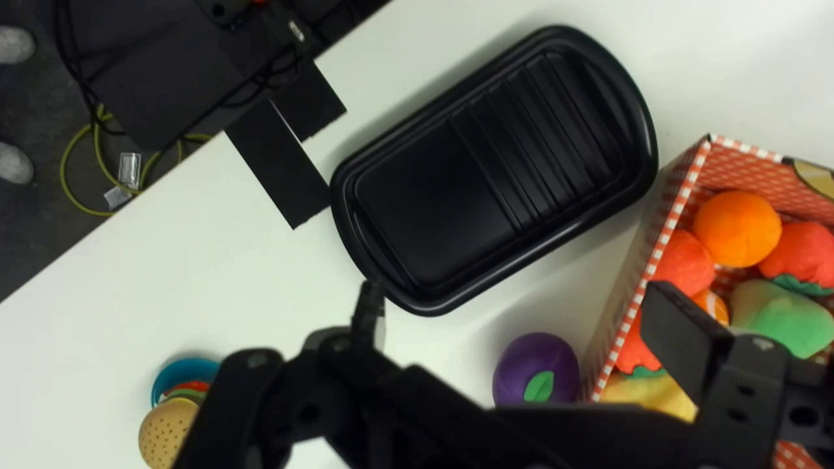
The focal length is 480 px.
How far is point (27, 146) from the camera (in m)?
1.486
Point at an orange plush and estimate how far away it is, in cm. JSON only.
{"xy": [737, 228], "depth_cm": 34.2}
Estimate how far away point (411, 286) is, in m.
0.423
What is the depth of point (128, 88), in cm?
47.8
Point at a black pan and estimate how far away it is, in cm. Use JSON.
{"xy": [450, 169], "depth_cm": 41.1}
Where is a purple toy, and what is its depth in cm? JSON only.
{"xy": [537, 369], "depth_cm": 37.4}
